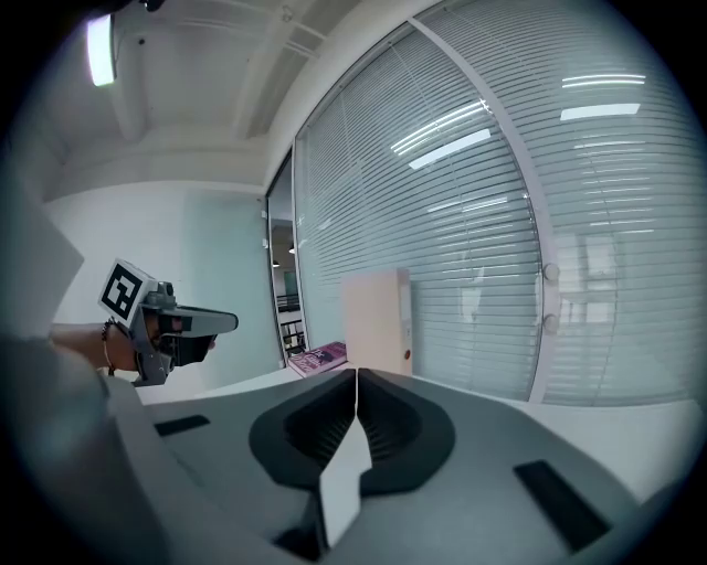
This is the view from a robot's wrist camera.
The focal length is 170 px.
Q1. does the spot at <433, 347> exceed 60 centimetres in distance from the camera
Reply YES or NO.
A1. NO

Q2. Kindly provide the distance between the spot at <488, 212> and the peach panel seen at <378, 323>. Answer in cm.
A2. 40.7 centimetres

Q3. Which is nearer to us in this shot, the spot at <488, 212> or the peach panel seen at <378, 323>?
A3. the spot at <488, 212>

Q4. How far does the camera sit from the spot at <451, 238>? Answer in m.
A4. 0.388 metres

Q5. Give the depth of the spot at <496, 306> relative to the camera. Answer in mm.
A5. 313 millimetres

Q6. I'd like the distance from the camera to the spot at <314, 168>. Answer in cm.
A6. 84.4 centimetres

